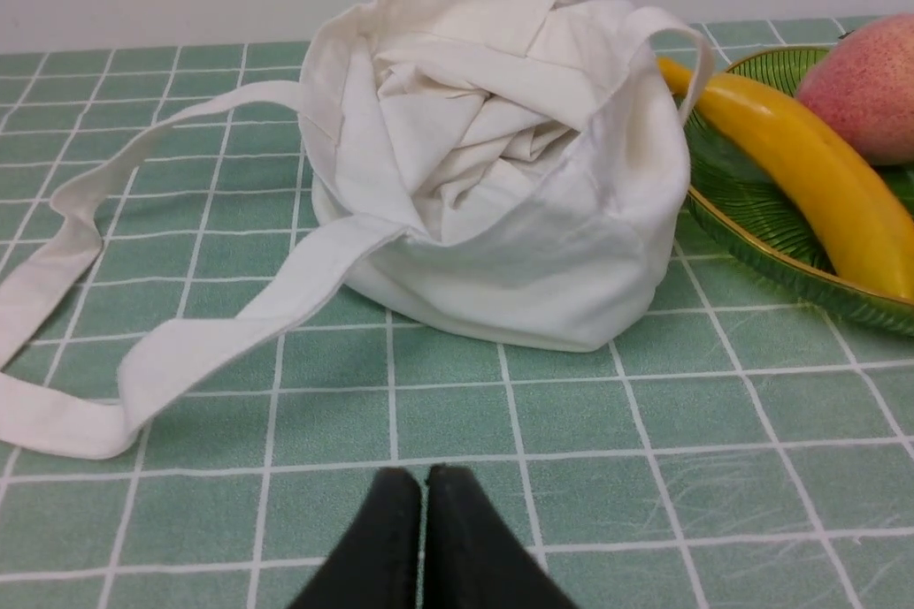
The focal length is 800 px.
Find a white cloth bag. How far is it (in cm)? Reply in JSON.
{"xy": [495, 140], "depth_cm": 43.1}
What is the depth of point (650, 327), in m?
0.350
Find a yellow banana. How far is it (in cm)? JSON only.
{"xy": [856, 215], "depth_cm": 34.3}
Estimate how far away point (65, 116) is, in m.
0.511
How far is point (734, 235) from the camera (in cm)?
34.2
